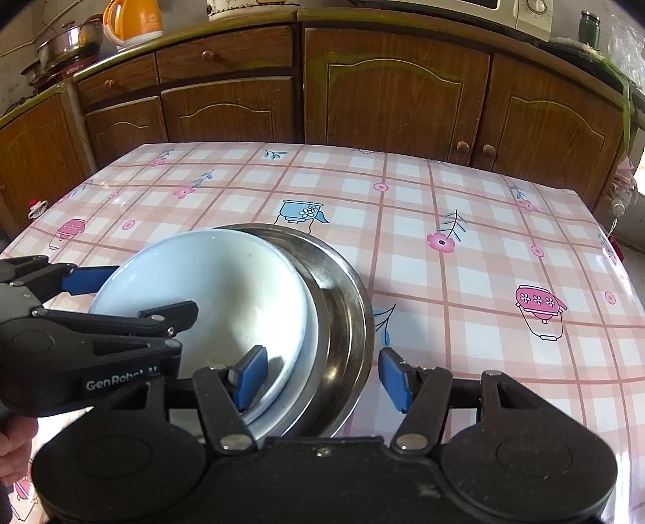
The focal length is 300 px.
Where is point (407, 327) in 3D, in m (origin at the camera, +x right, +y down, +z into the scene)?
(0.065, 0.034, 0.221)

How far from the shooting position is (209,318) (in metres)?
0.169

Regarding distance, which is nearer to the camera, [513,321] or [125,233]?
[513,321]

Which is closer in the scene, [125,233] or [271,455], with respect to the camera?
[271,455]

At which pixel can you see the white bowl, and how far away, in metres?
[210,290], 0.169 metres

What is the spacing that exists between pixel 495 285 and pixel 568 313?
9.0cm

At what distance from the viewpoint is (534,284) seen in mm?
251

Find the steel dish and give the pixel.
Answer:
[343,323]

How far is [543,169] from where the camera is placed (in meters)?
0.543

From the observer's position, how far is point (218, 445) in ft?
0.177

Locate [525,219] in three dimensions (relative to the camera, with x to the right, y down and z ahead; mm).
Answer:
(273, -85, 330)

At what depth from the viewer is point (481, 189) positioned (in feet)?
1.224

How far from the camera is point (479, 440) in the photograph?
2.02 inches

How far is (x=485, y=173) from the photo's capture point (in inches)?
16.19

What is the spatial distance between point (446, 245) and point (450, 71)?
448mm

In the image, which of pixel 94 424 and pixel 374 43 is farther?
pixel 374 43

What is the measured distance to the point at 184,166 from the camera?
0.409 m

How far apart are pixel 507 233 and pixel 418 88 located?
39.5 centimetres

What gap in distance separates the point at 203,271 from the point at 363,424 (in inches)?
5.28
